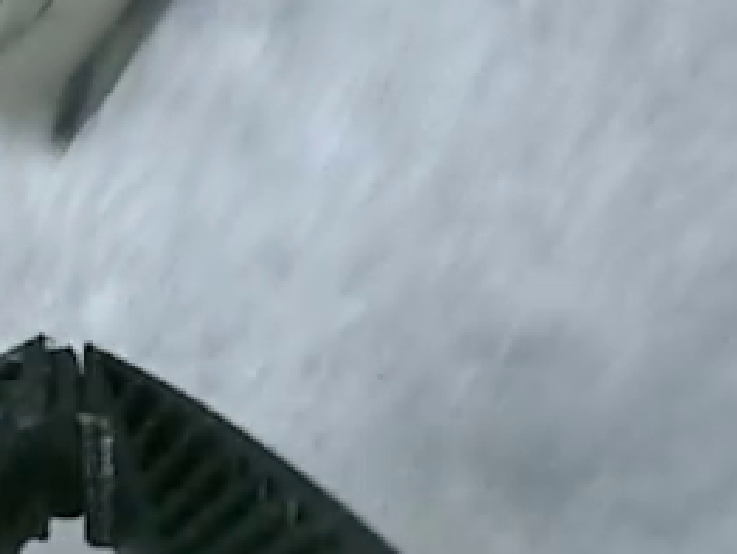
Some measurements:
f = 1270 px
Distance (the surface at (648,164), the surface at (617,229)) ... 1.3 cm
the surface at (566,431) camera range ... 26.4 cm
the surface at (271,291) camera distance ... 24.0 cm
